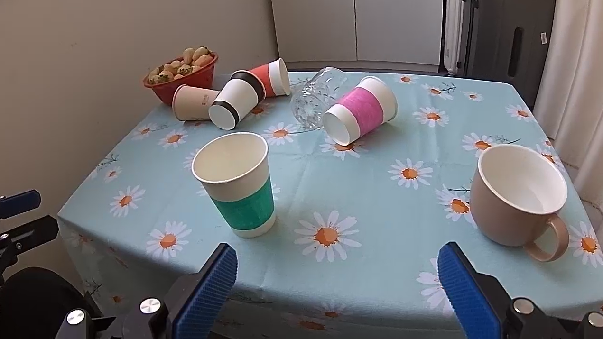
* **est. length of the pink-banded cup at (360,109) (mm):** 111
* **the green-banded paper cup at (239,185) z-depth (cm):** 24.3
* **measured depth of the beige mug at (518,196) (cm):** 28.3
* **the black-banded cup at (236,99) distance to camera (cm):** 45.1
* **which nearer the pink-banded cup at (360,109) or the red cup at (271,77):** pink-banded cup
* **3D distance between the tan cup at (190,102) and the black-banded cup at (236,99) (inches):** 3.9
